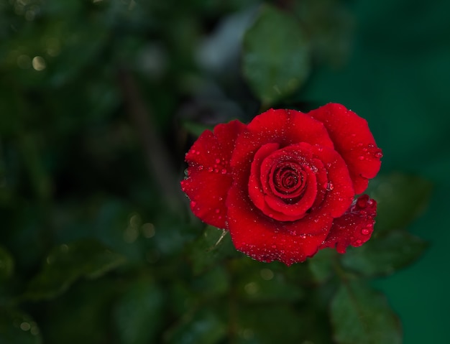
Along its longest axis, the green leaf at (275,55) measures 5 centimetres.
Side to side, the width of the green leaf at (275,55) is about 4 centimetres.
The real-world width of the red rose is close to 8 centimetres.
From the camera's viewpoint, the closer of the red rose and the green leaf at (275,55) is the red rose.
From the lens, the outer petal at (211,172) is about 29 centimetres away.
